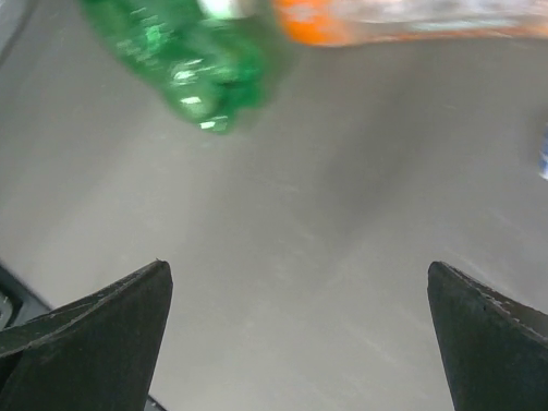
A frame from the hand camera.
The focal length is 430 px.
Say the robot moves its gripper 3 inches forward in the direction it's pointing. Would the fingertips end up past where they'd be level with the green bottle? (yes/no)
=> no
Does the gripper move toward the green bottle when it travels right? (yes/no)
=> no
